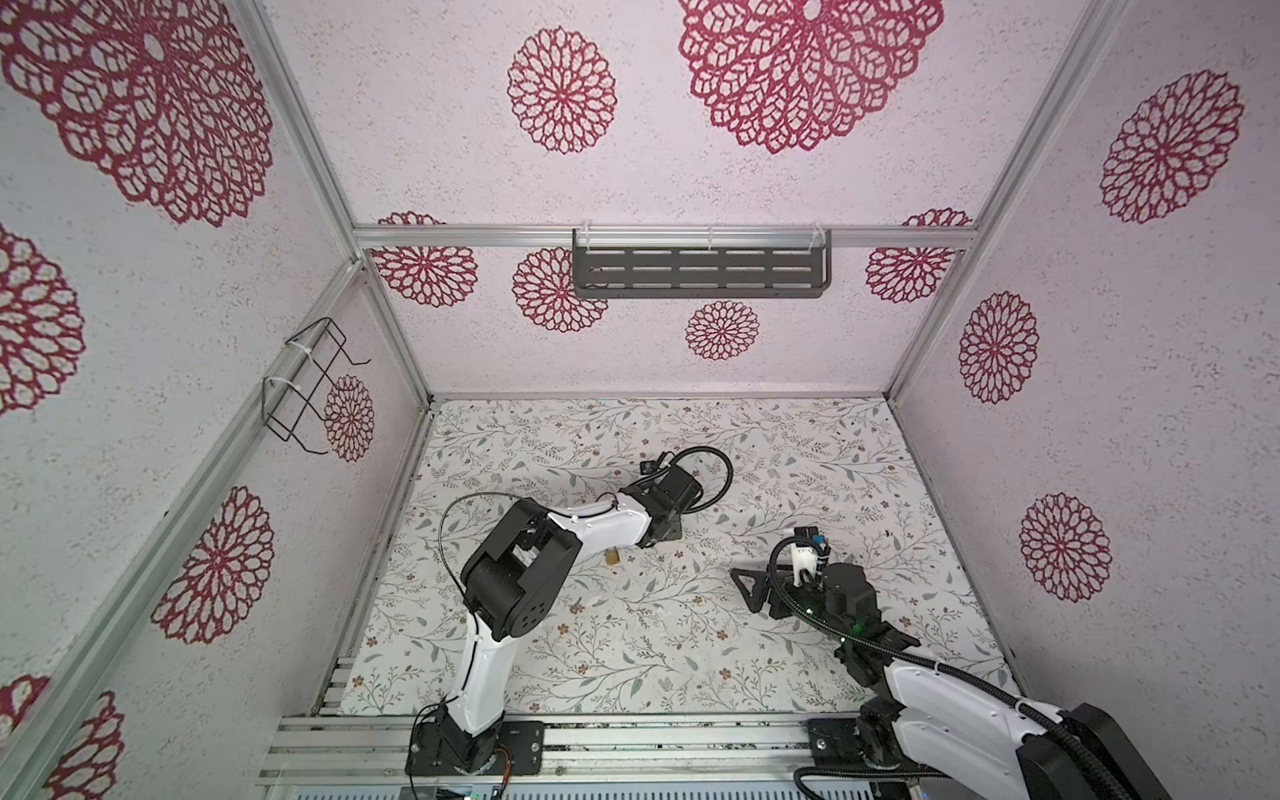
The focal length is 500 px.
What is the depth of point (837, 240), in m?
0.928
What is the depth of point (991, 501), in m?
0.953
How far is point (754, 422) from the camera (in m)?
1.188
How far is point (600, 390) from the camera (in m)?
1.271
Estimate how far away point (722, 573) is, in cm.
94.3
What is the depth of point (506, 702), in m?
0.799
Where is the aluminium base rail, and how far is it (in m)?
(716, 749), 0.767 m
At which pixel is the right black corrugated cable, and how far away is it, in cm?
(1001, 695), 50.5 cm
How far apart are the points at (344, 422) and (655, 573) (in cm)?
66.4
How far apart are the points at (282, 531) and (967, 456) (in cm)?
127.2
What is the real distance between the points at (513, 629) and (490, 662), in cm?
8.8
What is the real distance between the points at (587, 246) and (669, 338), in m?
0.305
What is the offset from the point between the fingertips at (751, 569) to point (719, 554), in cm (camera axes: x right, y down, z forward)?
-4.0, -0.3, 10.0
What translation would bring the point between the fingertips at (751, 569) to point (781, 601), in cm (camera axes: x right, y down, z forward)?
2.2, 2.3, -10.4
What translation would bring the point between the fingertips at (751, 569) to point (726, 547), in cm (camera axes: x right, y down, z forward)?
-2.4, -1.5, 11.0
